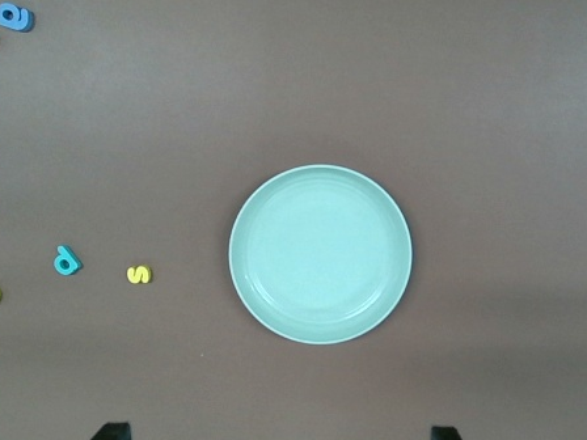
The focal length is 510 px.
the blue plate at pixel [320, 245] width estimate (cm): 19.8
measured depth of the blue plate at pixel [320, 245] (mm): 567
